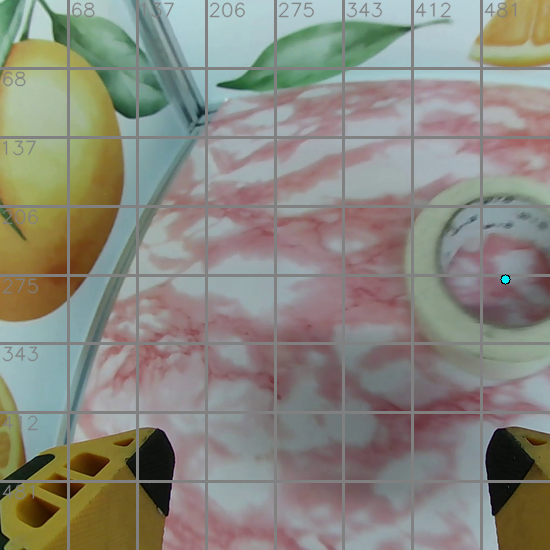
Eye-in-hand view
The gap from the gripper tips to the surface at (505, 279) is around 17 centimeters.
